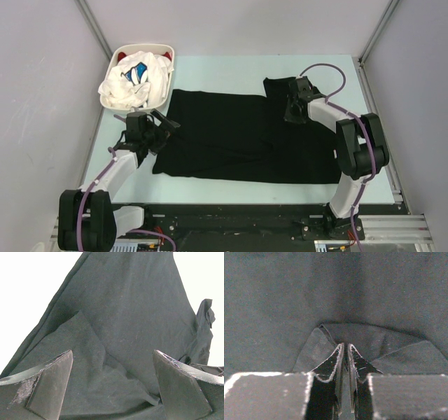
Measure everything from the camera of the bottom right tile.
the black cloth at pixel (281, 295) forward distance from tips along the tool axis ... 64 mm
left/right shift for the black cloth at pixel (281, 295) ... left 81 mm
